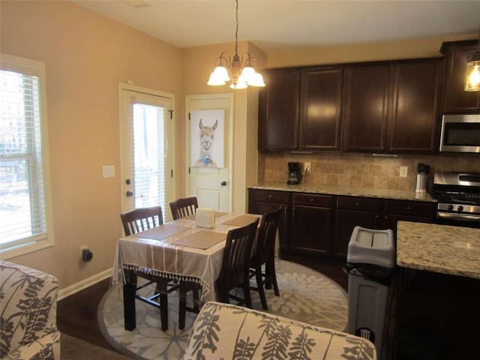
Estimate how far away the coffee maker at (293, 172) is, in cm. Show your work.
Edge pixels: (295, 162), (294, 184)
True size ≈ 32.2 cm
Size in pixels = √((295 - 294)² + (184 - 162)²) = 22 px
Focal length ≈ 330 px
Depth = focal length × true size / size in pixels = 330 × 32.2 / 22 = 483.0 cm
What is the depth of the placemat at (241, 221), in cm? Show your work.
Edge pixels: (223, 224), (259, 218)
True size ≈ 33.9 cm
Size in pixels = √((259 - 223)² + (224 - 218)²) = 36 px
Depth = focal length × true size / size in pixels = 330 × 33.9 / 36 = 310.8 cm
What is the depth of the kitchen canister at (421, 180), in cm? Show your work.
Edge pixels: (423, 163), (421, 193)
True size ≈ 37.2 cm
Size in pixels = √((423 - 421)² + (193 - 163)²) = 30 px
Depth = focal length × true size / size in pixels = 330 × 37.2 / 30 = 409.2 cm
